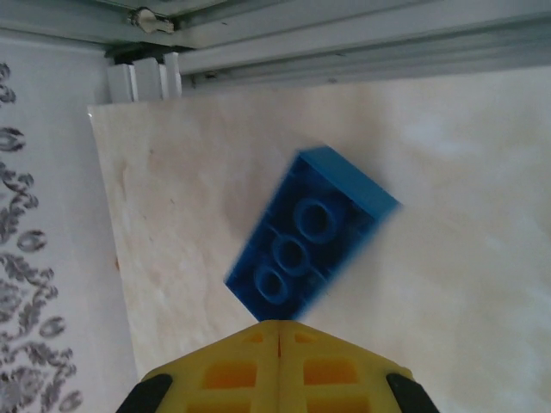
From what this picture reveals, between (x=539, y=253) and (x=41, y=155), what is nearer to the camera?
(x=539, y=253)

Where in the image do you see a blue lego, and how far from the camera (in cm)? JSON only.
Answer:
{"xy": [309, 232], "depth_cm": 10.6}

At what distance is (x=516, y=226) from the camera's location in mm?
92

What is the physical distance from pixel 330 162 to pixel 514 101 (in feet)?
0.16

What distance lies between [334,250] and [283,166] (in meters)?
0.04

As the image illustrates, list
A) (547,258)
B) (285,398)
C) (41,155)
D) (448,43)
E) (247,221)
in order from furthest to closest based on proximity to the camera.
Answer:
(41,155) → (247,221) → (448,43) → (547,258) → (285,398)

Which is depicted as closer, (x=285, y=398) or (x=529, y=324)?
(x=285, y=398)

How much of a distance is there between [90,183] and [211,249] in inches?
4.22

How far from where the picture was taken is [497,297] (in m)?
0.10

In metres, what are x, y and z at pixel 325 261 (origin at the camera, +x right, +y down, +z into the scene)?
(0.016, 0.016, 0.106)

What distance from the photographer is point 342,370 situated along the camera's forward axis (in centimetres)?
7.1

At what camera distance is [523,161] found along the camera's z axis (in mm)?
88

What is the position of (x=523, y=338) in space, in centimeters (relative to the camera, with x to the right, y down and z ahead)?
(7.2, 3.7, 9.7)

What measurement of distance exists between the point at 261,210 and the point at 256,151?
25 mm

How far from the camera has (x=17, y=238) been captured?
0.19m

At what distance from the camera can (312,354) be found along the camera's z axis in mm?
71

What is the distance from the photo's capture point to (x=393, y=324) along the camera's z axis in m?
0.12

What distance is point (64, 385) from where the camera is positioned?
22.1 cm
